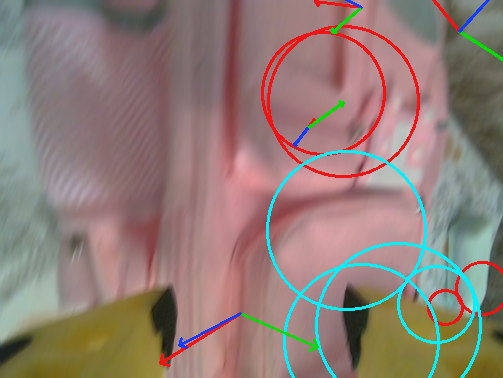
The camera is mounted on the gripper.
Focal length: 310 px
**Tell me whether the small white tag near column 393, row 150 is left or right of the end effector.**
right

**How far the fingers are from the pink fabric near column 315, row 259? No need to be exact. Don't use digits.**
eleven centimetres

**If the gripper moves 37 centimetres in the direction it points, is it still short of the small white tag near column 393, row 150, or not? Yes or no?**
no

